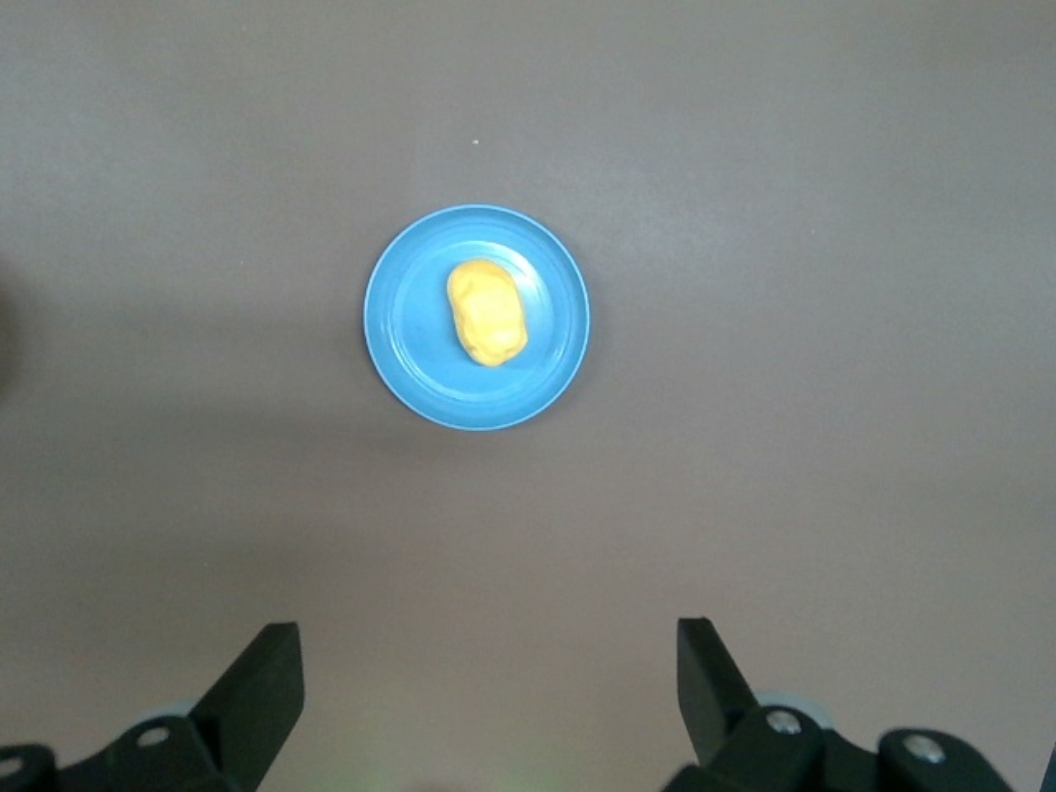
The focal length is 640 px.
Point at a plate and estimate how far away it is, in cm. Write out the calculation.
Location: (423, 363)
Endpoints: (476, 205), (476, 429)
Size in pixels = 429 - 205 = 224 px
Physical size: about 19.6 cm
Depth = focal length * physical size / size in pixels = 640 * 19.6 / 224 = 56.0 cm
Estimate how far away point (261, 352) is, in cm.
57.6
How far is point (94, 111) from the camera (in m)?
0.528
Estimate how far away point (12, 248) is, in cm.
54.8
